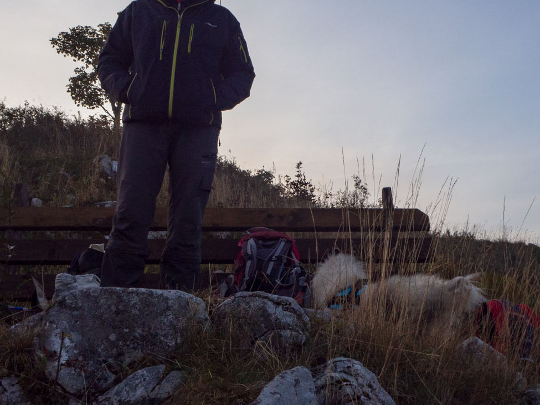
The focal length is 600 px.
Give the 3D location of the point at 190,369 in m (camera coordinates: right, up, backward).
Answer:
(-0.38, -0.81, -2.91)

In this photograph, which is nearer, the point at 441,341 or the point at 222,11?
the point at 441,341

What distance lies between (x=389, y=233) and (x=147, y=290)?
72.9 inches

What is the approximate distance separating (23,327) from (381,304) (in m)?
2.03

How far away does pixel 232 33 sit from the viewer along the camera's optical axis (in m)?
4.92

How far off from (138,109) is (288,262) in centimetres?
168

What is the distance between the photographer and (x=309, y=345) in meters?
3.22

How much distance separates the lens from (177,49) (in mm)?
4543

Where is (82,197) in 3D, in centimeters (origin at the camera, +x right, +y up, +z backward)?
(-303, 7, -996)

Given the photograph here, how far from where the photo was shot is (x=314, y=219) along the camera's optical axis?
19.3ft

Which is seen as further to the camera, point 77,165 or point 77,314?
point 77,165

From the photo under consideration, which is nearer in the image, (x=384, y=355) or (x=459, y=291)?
(x=384, y=355)

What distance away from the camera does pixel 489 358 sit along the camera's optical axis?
3.27m

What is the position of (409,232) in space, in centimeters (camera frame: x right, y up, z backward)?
(126, -28, -535)

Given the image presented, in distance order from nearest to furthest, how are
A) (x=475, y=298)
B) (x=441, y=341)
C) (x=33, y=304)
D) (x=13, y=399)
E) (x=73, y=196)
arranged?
(x=13, y=399)
(x=441, y=341)
(x=475, y=298)
(x=33, y=304)
(x=73, y=196)

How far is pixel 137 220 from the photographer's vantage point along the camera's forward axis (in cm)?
436

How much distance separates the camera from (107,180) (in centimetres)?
1068

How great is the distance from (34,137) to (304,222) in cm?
984

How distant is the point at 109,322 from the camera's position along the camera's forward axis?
10.4ft

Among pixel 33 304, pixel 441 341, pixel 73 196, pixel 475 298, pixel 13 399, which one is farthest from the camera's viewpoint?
pixel 73 196

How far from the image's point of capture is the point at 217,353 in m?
3.08

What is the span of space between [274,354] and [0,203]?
6155 millimetres

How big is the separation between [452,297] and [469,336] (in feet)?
1.32
